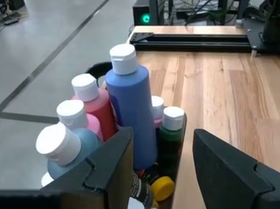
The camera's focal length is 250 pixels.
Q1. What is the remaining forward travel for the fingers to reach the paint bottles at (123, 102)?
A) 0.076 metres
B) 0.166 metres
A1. B) 0.166 metres

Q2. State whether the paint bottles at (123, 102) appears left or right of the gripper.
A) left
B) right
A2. A) left

